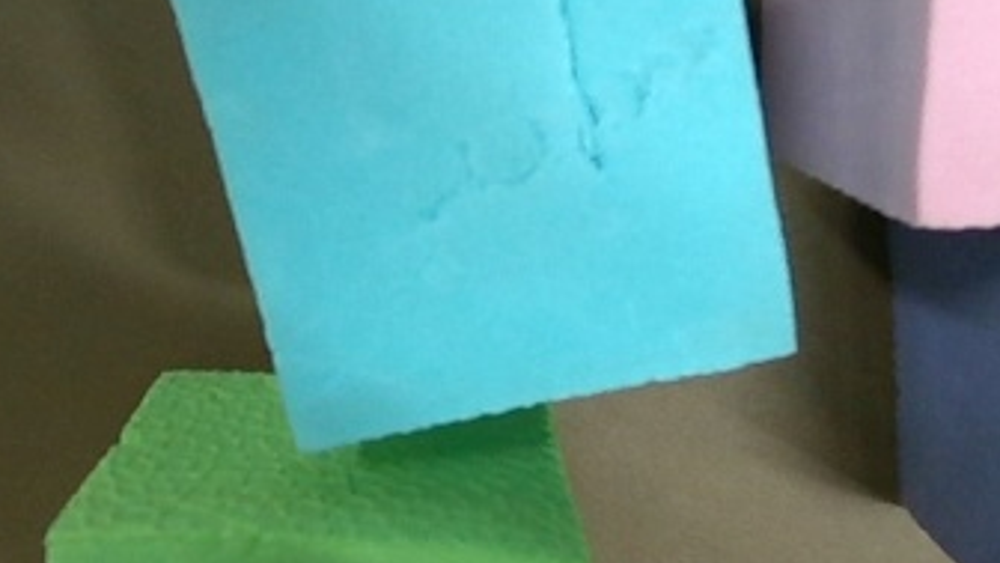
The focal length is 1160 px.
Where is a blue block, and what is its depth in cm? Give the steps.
Pixel: (474, 75)
Opposite edges: (231, 195), (752, 70)
Size in pixels = sqrt((752 - 231)^2 + (195 - 70)^2) = 536 px
Actual size ≈ 5.5 cm
Depth = focal length * actual size / size in pixels = 1160 * 5.5 / 536 = 11.9 cm
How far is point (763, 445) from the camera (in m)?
0.193
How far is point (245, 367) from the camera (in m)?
0.190
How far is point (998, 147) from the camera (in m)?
0.122
